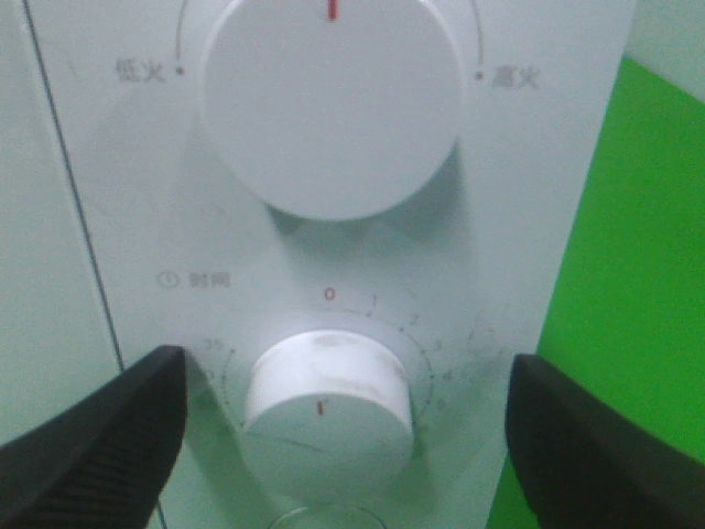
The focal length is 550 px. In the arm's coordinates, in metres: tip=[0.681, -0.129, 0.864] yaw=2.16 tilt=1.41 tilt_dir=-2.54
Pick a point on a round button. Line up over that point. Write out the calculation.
Round button: at (328, 438)
Going straight down, the gripper lands at: (354, 387)
Error right in the picture: about -0.005 m
Error up in the picture: about -0.011 m
Picture right, in the arm's axes = (cos(yaw), sin(yaw)) = (cos(2.16), sin(2.16)) = (-0.556, 0.831)
Picture up, in the arm's axes = (-sin(yaw), cos(yaw)) = (-0.831, -0.556)
Move = error right * picture right + error up * picture up = -0.005 * (-0.556, 0.831) + (-0.011) * (-0.831, -0.556) = (0.012, 0.002) m
Goal = tip + move = (0.681, -0.129) + (0.012, 0.002) = (0.693, -0.127) m
Distance to move = sqrt(0.012^2 + 0.002^2) = 0.012 m
Already lined up (within 0.02 m)? 0.012 < 0.02, so yes
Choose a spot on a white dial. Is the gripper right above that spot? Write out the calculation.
White dial: at (332, 99)
Going straight down, the gripper lands at: (354, 387)
Error right in the picture: about -0.002 m
Error up in the picture: about -0.014 m (as if seen from straight overhead; perspective puts the point's pixel above the landing spot)
Picture right, in the arm's axes = (cos(yaw), sin(yaw)) = (cos(2.16), sin(2.16)) = (-0.556, 0.831)
Picture up, in the arm's axes = (-sin(yaw), cos(yaw)) = (-0.831, -0.556)
Move = error right * picture right + error up * picture up = -0.002 * (-0.556, 0.831) + (-0.014) * (-0.831, -0.556) = (0.013, 0.006) m
Goal = tip + move = (0.681, -0.129) + (0.013, 0.006) = (0.694, -0.123) m
Distance to move = sqrt(0.013^2 + 0.006^2) = 0.014 m
Lined up (within 0.02 m)? 0.014 < 0.02, so yes
